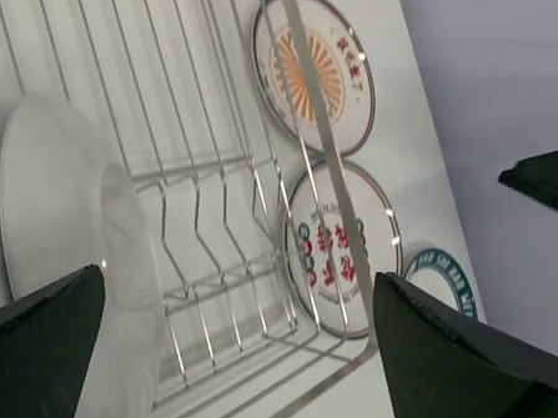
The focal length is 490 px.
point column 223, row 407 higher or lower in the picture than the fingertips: lower
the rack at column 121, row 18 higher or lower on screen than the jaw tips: higher
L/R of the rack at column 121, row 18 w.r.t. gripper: left
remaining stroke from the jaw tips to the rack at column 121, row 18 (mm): 312
